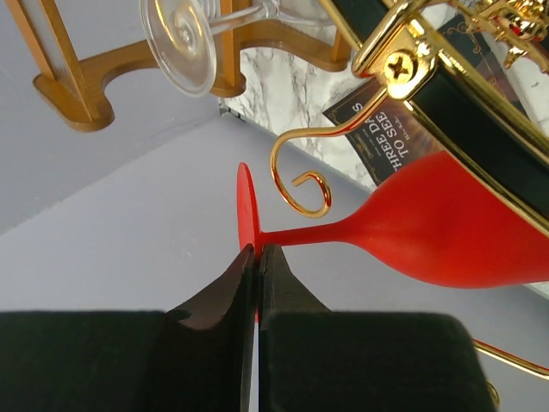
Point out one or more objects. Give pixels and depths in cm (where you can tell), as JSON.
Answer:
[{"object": "red wine glass", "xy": [430, 223]}, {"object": "dark book", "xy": [387, 141], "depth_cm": 43.7}]

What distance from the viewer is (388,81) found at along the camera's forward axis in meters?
0.09

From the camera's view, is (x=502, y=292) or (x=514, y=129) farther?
(x=502, y=292)

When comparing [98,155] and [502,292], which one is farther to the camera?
[98,155]

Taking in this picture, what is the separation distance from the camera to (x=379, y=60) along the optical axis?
85 mm

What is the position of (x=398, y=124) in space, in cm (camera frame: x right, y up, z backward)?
(15.2, 9.9, -41.0)

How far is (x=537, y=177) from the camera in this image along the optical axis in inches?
3.11

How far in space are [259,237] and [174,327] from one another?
0.373 feet

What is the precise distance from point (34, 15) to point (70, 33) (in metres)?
0.19

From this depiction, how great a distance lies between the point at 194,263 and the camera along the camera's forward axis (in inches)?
18.92

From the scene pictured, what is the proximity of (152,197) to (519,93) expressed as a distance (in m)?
0.51

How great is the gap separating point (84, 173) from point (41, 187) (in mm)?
68

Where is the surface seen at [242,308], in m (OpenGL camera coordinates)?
(-0.008, -0.025, -0.083)

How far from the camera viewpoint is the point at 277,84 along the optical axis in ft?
1.78

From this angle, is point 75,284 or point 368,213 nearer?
point 368,213

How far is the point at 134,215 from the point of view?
1.787 ft

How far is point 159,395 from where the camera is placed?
32 mm

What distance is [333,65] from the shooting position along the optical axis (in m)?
0.40
